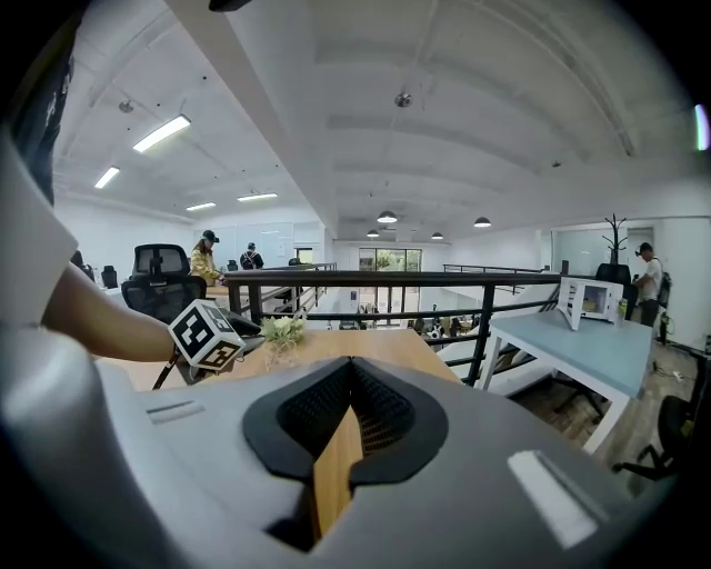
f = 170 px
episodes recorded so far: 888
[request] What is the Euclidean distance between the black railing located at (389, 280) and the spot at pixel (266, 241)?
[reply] I get 5.41 m.
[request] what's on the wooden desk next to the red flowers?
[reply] The flowers are whitish, not red; a marker cube is beside them.
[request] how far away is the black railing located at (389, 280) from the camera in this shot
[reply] About 0.84 m.
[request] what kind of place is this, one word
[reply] Office
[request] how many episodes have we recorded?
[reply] We've recorded 888 episodes so far.
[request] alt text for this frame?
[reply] Gripper view of an upstairs office
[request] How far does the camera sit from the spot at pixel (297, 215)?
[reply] 5.17 m, roughly.
